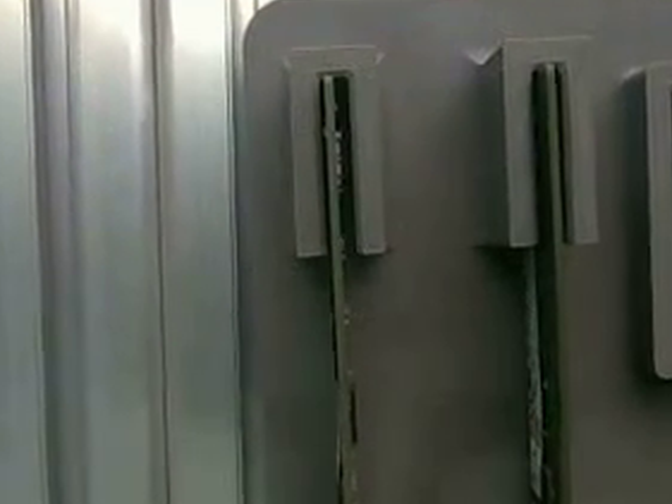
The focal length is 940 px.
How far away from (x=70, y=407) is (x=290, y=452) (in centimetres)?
4.6

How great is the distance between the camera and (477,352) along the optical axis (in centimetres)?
18.2

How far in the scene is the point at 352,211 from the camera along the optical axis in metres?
0.160

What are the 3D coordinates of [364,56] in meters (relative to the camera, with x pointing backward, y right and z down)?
(-0.160, 0.005, -0.033)

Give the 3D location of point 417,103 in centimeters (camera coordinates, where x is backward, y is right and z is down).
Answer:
(-18.2, 1.6, -2.8)

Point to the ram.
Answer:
[340,392]

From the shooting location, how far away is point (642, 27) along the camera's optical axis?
183 millimetres

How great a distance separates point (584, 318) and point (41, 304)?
0.107 metres

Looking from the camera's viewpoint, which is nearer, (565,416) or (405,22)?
(565,416)

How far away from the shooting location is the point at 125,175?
7.44 inches

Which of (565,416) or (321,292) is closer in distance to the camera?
(565,416)

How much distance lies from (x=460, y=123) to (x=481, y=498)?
0.239ft

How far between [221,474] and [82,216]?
2.33 inches

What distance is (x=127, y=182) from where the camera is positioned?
18.9 centimetres

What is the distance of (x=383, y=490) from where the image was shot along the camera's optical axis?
18.1 cm

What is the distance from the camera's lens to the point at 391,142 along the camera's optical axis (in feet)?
0.596

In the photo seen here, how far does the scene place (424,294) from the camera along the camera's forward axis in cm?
18.2
